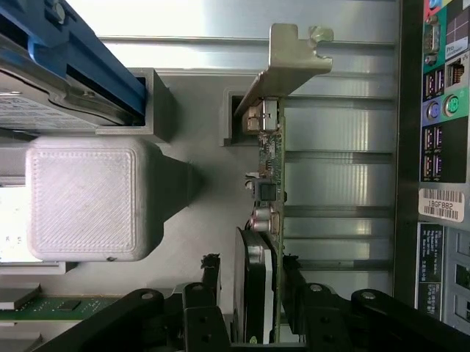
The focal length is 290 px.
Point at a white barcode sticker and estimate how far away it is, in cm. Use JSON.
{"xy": [443, 205], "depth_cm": 17.1}
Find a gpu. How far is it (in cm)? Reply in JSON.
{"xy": [267, 169], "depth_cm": 14.6}
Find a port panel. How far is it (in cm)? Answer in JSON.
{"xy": [443, 111], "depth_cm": 17.2}
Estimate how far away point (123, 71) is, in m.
0.131
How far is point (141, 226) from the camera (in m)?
0.064
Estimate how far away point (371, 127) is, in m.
0.207
